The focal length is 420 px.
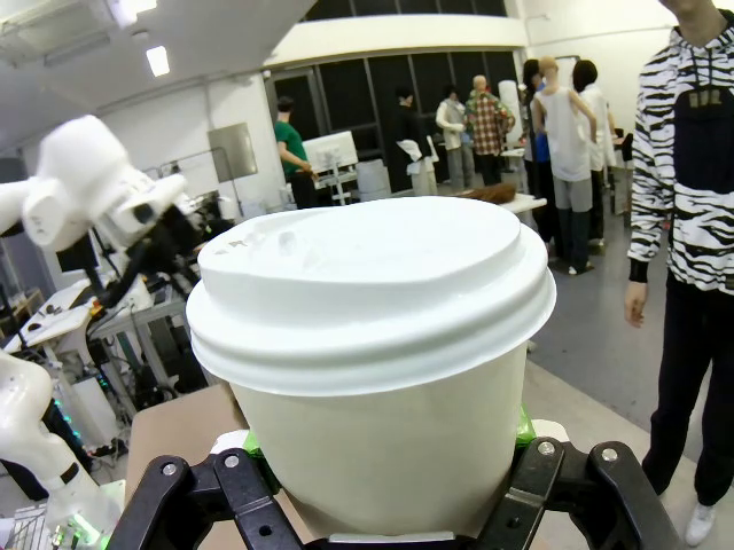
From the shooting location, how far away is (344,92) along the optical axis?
6.227 metres

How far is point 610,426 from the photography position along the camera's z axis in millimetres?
1600

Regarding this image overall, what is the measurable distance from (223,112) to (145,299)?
461.3 centimetres

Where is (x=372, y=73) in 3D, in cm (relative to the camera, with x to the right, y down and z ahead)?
(8.0, -347.9, 628.7)

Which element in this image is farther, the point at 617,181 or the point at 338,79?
the point at 338,79

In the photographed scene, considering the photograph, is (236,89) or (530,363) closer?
(530,363)

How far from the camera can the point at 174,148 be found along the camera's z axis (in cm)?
548.8

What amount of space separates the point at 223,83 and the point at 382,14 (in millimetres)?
2787

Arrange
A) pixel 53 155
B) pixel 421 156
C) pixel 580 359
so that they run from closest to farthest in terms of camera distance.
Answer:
1. pixel 53 155
2. pixel 580 359
3. pixel 421 156

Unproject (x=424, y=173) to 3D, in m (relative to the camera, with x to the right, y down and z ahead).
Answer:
(0.622, -1.202, 4.377)

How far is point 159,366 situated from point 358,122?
5419 mm

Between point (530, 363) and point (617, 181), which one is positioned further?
point (617, 181)

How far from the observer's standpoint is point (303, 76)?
590.9 cm

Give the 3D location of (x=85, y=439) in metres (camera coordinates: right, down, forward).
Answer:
(-1.681, 0.923, 1.967)

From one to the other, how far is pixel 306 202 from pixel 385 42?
140.51 inches

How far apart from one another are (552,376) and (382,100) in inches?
226.14

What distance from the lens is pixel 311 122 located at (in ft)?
20.217

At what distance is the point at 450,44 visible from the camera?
6.356 m

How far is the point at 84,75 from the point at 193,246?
13.266ft

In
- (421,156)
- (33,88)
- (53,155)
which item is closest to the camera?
(53,155)

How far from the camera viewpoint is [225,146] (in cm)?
573.8

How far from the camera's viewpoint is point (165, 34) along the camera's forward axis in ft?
9.577

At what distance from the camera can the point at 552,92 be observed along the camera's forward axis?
2.533m
